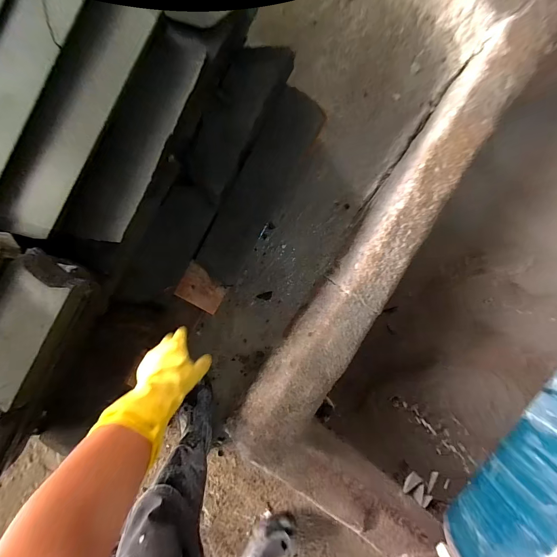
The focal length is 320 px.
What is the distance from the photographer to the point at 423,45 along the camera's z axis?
0.776m

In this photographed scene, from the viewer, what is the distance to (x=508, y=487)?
1.307ft

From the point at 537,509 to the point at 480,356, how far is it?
0.615 metres

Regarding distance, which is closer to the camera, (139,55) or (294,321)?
(139,55)

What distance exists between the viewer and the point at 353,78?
81.0 cm

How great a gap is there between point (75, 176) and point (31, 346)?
0.326m

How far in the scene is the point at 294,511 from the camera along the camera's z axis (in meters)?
0.962

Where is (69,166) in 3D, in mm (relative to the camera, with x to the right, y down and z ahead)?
(-398, -213, 616)

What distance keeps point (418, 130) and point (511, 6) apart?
27.3 cm

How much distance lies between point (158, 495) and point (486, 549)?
20.71 inches

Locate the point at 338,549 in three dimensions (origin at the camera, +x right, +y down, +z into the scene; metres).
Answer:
(0.180, 0.807, 0.963)

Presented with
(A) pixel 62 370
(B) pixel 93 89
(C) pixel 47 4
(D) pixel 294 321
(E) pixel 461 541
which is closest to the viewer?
(E) pixel 461 541

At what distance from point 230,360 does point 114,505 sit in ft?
2.024

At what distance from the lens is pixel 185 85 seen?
0.633 metres

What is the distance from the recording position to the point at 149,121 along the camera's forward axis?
0.639 meters

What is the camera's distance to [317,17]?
2.519 ft

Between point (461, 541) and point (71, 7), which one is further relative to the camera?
point (71, 7)

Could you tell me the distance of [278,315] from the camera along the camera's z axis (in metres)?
0.917

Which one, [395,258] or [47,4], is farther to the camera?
[395,258]

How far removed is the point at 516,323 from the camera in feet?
2.879

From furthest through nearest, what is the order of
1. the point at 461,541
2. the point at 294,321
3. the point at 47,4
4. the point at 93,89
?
1. the point at 294,321
2. the point at 93,89
3. the point at 47,4
4. the point at 461,541

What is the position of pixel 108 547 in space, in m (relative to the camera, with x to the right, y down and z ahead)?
(-0.154, 0.244, 0.294)

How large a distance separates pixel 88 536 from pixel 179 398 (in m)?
0.218
